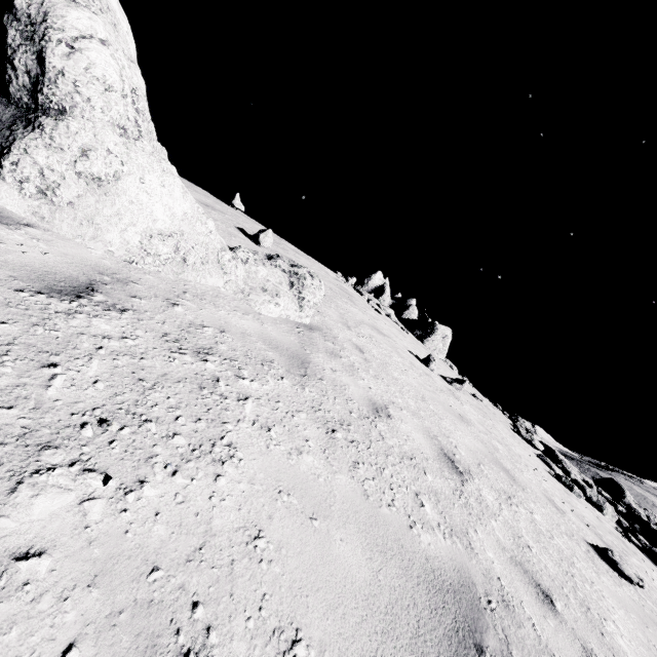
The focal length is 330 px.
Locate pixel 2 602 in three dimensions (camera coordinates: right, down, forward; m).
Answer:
(-0.84, 0.70, 0.84)

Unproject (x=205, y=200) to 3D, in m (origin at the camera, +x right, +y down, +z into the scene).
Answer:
(-4.08, -4.26, 10.94)

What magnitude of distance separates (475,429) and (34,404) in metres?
7.34

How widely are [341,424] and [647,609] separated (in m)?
4.43

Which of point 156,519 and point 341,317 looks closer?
point 156,519

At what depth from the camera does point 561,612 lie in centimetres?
247

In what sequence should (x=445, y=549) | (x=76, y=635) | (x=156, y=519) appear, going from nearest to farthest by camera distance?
(x=76, y=635)
(x=156, y=519)
(x=445, y=549)

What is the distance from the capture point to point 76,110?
9.61 feet

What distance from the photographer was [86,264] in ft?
9.20

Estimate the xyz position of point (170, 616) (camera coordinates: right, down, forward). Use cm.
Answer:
(-49, 89, 102)

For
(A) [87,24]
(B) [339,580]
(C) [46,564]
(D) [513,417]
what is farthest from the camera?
(D) [513,417]

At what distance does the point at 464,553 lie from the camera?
2355mm

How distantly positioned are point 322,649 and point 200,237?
3.99 meters

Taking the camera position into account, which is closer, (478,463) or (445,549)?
(445,549)

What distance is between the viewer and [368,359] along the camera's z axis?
20.1 ft

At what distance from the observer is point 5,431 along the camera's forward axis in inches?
47.9

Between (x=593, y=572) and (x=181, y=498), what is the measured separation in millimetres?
4806

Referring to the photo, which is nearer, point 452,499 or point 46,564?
point 46,564

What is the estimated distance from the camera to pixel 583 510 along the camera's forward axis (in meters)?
7.15

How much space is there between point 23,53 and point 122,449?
3620mm

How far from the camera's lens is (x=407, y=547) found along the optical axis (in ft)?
6.62

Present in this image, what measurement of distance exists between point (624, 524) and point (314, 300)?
35.0 feet

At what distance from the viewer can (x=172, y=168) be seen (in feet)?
12.2
